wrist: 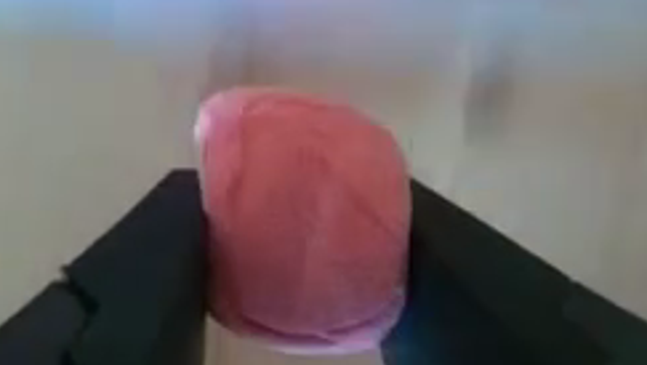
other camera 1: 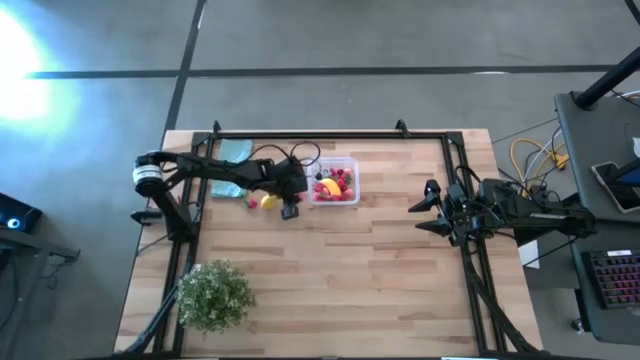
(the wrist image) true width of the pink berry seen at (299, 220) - 0.021 meters
